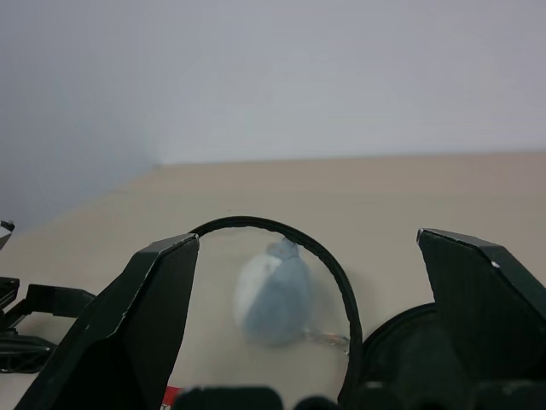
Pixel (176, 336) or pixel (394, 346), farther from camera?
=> Pixel (394, 346)
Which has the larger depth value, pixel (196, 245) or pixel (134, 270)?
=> Pixel (196, 245)
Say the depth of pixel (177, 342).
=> About 8.1 centimetres
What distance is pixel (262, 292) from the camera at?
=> About 25.6 centimetres
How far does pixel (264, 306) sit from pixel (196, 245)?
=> About 17.1 centimetres
